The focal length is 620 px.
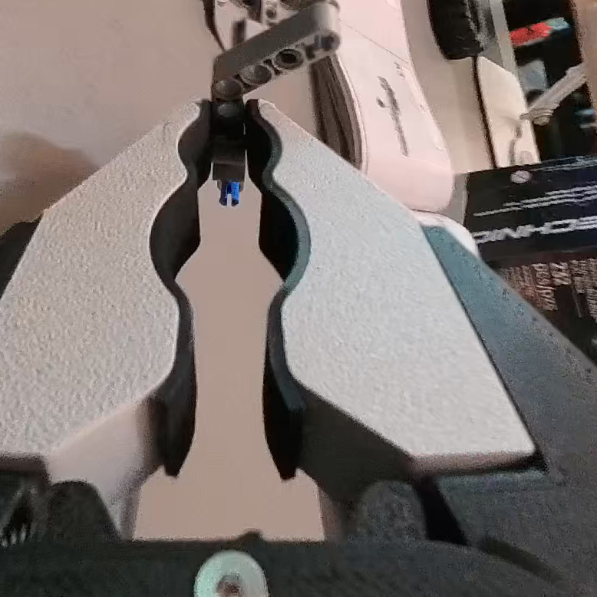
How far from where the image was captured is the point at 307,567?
5.8cm

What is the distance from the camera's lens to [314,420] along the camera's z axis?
7.5cm

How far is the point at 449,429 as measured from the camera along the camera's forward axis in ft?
0.240

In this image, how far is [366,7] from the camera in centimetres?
32.0

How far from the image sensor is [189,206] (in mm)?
104

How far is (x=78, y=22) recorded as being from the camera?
0.154 m
